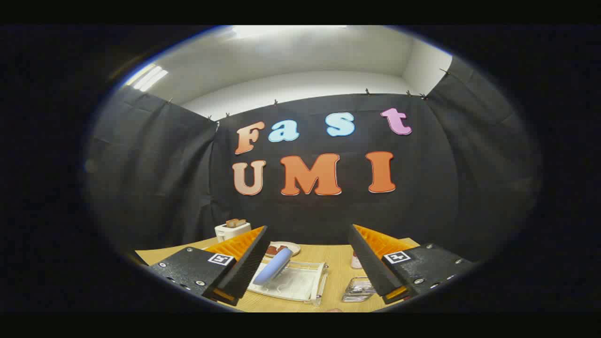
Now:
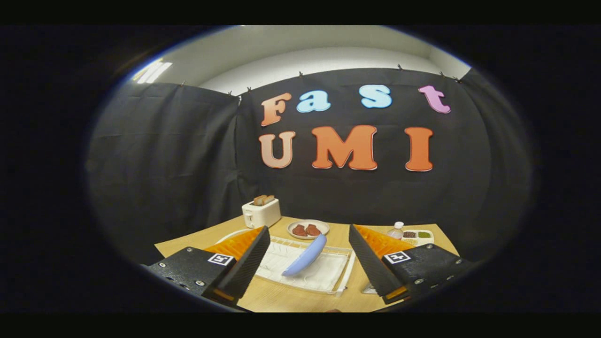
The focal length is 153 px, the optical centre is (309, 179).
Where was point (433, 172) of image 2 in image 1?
[396, 192]
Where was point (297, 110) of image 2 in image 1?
[269, 139]
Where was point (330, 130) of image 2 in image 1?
[297, 159]
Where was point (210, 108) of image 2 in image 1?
[189, 130]
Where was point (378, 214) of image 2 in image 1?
[347, 235]
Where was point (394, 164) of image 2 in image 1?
[358, 188]
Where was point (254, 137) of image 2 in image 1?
[228, 164]
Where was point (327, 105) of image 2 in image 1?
[296, 135]
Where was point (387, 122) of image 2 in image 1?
[349, 149]
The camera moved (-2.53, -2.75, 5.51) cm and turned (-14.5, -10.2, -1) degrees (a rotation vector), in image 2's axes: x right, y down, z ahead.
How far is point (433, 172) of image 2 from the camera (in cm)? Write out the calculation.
Same point in image 1: (396, 192)
Lens distortion: too large to triangulate
Estimated depth ~ 57.0 cm
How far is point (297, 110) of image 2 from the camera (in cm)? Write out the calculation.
Same point in image 1: (269, 139)
Lens distortion: too large to triangulate
Estimated depth ~ 80.4 cm
